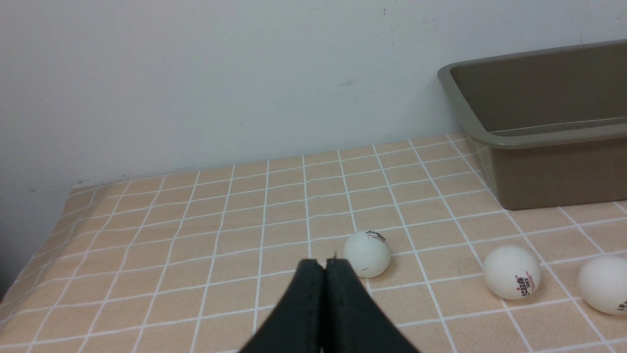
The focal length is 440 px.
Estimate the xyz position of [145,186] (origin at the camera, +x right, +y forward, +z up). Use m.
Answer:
(-0.218, 0.570, -0.005)

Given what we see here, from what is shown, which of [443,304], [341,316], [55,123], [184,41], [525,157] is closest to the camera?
[341,316]

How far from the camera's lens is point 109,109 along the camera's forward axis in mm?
556

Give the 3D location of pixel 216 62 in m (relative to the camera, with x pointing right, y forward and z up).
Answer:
(-0.118, 0.529, 0.143)

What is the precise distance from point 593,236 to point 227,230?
334 millimetres

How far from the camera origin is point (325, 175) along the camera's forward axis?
524 millimetres

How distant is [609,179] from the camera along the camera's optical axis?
1.255 feet

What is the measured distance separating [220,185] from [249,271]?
0.573 ft

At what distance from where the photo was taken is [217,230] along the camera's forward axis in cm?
45.8

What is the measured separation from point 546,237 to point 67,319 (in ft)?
1.348

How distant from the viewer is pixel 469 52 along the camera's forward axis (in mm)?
532

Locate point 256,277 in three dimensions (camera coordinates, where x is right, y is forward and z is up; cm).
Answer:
(-5.1, 38.6, -8.3)

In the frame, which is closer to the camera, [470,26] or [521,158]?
[521,158]

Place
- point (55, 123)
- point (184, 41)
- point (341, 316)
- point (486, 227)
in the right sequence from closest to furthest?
1. point (341, 316)
2. point (486, 227)
3. point (184, 41)
4. point (55, 123)

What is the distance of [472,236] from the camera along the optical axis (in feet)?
1.282

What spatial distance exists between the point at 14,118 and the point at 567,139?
0.613 meters

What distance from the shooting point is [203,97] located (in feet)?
1.811

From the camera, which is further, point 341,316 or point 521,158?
point 521,158

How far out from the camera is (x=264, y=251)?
1.362 feet

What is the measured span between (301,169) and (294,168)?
0.010 m

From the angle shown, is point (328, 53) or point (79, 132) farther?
point (79, 132)

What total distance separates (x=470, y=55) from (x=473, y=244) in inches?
10.33

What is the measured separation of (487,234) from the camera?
390 millimetres
